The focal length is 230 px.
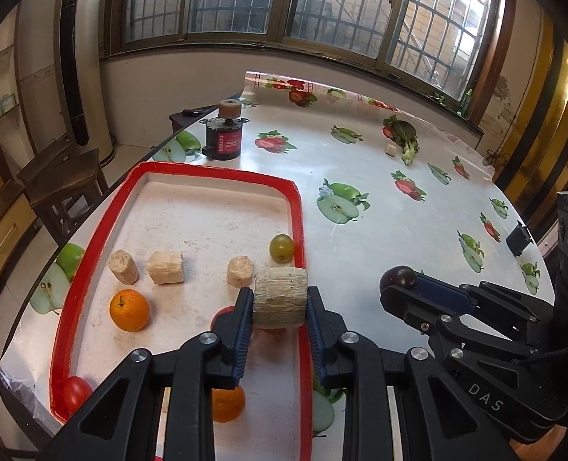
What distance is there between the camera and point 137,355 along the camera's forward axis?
6.2 centimetres

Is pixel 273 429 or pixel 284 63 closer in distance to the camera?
pixel 273 429

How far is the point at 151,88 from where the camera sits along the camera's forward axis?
1.24m

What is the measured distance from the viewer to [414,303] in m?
0.12

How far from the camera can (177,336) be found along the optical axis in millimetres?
165

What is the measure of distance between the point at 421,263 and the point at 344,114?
0.45m

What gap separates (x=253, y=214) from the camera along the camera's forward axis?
0.892ft

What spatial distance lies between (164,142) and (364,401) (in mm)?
404

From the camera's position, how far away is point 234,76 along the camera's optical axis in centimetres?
116.5

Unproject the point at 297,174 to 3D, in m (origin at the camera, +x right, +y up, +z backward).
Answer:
(0.022, 0.087, -0.351)

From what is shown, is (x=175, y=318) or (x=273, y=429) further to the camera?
(x=175, y=318)

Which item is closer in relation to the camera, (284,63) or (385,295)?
(385,295)

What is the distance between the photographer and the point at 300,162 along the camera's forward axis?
14.88 inches

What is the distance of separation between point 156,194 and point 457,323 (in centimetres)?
31.7

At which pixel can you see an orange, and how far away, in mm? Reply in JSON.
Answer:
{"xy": [229, 404], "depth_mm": 118}

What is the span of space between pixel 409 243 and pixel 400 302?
0.20 metres

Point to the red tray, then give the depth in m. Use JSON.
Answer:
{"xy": [214, 174], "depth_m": 0.273}

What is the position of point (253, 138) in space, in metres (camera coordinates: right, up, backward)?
(-0.057, 0.172, -0.410)

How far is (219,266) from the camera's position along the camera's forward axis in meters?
0.22

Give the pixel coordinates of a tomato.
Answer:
(227, 309)
